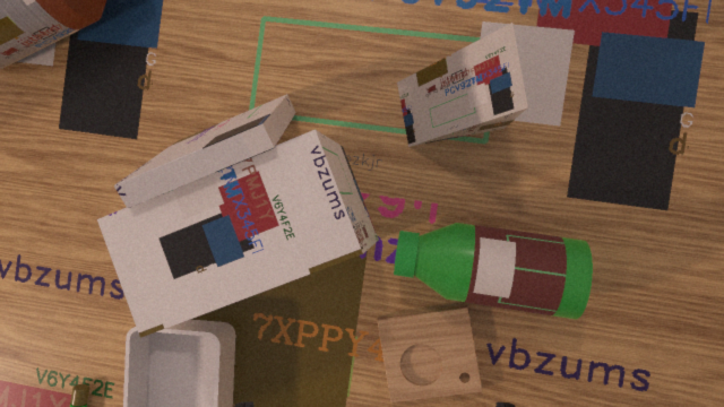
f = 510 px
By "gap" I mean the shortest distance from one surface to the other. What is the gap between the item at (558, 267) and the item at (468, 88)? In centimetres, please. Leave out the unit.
5.8
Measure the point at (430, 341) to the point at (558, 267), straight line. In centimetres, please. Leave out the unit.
10.4
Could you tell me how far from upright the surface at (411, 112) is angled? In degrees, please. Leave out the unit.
39
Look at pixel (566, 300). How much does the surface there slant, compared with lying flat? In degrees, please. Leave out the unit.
26
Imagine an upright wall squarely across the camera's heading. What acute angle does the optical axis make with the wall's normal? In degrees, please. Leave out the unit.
83
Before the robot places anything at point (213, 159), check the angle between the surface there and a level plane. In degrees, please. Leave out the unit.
21
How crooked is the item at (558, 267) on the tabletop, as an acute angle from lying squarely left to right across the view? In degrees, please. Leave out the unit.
8
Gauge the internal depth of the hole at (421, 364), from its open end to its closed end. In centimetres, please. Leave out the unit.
0.4
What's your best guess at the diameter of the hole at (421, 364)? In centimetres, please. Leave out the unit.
3.0
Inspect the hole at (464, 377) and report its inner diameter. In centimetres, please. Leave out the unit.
0.7
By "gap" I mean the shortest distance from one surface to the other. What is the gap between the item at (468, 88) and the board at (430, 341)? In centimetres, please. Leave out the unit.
11.7
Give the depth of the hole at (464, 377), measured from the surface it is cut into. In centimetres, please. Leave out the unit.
0.7
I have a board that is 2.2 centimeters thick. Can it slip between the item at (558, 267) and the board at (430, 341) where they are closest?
Nope.
